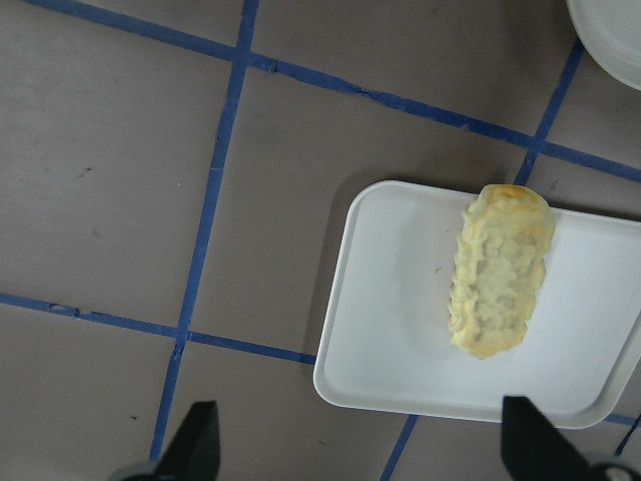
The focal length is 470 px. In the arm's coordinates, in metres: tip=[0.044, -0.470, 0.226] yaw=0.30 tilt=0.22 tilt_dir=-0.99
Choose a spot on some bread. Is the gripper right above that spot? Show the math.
Bread: at (504, 239)
Spot straight below the gripper: (319, 221)
Gap right in the image ≈ 0.132 m
Gap up in the image ≈ -0.004 m
Image right, in the arm's axes = (cos(yaw), sin(yaw)) = (cos(0.30), sin(0.30)) = (0.955, 0.296)
Image up, in the arm's axes = (-sin(yaw), cos(yaw)) = (-0.296, 0.955)
Move = gap right × image right + gap up × image up = 0.132 × (0.955, 0.296) + (-0.004) × (-0.296, 0.955) = (0.127, 0.035) m
New position = tip + move = (0.044, -0.470) + (0.127, 0.035) = (0.171, -0.435) m
Length of the move = √(0.127² + 0.035²) = 0.132 m
Lined up (within 0.02 m)? 0.132 ≥ 0.02, so no
